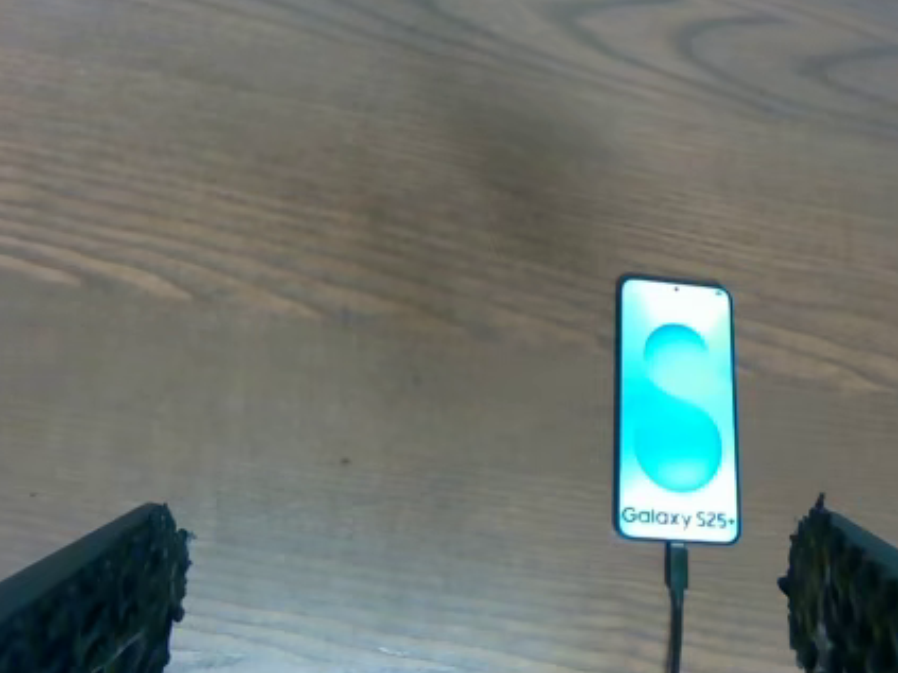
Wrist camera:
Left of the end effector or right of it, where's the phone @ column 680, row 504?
Pretty sure it's right.

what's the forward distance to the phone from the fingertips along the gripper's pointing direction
9.3 inches ahead.

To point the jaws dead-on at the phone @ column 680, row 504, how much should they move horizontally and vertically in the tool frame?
You'd move 4.3 inches right and 8.2 inches down.

